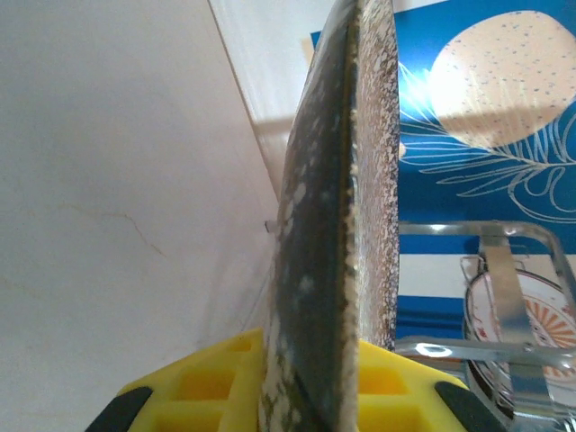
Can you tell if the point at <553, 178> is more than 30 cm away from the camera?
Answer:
yes
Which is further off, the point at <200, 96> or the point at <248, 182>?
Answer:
The point at <248, 182> is the farther one.
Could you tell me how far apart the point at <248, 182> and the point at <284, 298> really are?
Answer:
It comes to 49.9 cm.
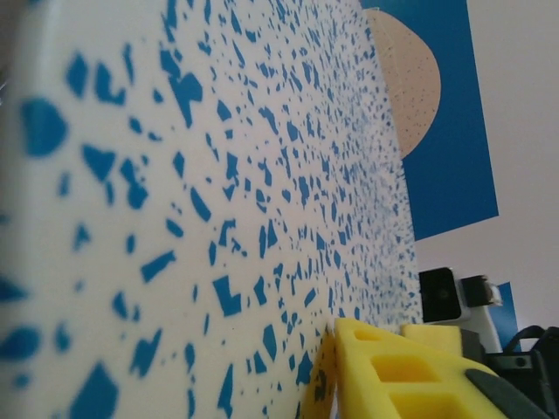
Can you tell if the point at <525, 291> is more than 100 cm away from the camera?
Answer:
no
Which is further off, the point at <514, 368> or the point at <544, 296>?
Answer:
The point at <544, 296> is the farther one.
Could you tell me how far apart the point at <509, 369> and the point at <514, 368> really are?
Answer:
It comes to 0.3 cm.
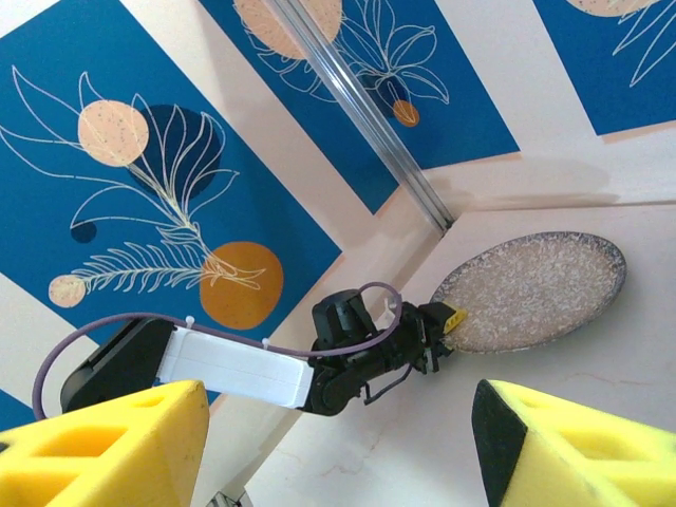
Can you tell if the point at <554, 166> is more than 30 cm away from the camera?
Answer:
yes
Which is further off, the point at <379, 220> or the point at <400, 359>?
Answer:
The point at <379, 220> is the farther one.
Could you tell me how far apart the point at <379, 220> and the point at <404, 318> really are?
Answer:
It comes to 35.8 cm.
